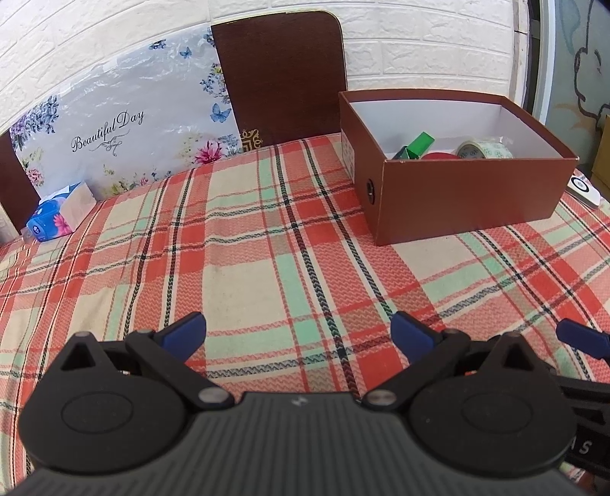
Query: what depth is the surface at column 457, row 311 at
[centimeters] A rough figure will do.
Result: Maybe 22 cm.
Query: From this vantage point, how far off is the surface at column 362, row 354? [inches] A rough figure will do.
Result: It's roughly 8 in from the lens.
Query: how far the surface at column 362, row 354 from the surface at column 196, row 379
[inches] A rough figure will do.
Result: Around 7 in.
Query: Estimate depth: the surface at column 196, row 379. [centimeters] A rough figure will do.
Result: Estimated at 7 cm.
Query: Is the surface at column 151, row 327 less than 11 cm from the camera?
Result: No.
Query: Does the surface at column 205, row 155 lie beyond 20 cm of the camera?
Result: Yes.
